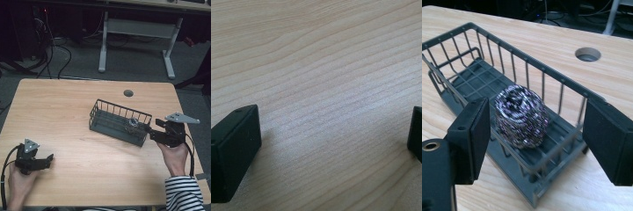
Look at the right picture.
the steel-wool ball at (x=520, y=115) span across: 2.0 inches
